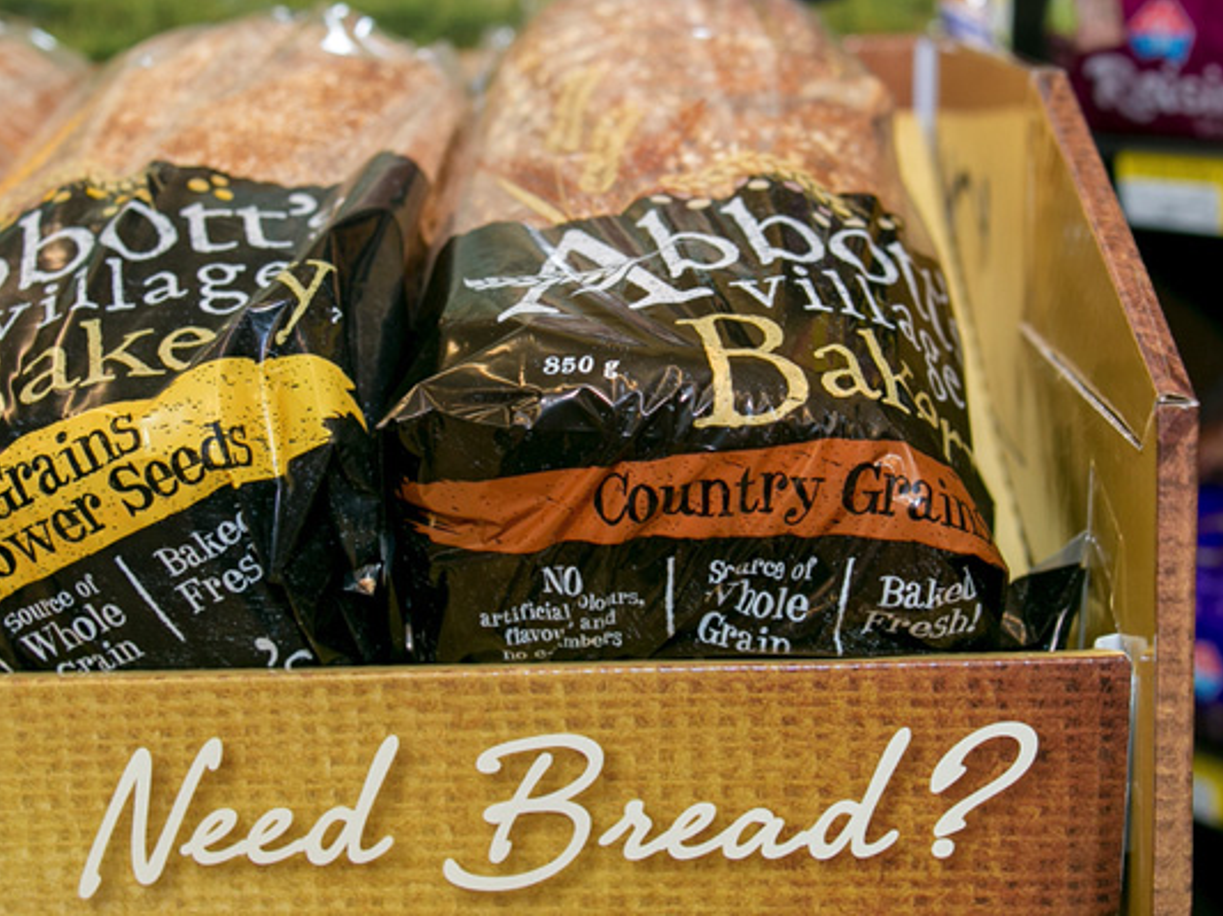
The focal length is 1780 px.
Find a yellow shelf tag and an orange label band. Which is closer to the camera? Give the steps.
Yellow shelf tag: pixel (1219, 196), depth ≈ 62.1 cm
Orange label band: pixel (714, 499), depth ≈ 36.6 cm
Compare the depths: 36.6 < 62.1
Closer: orange label band
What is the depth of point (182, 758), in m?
0.36
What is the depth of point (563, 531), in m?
0.37
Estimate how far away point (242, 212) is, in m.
0.42
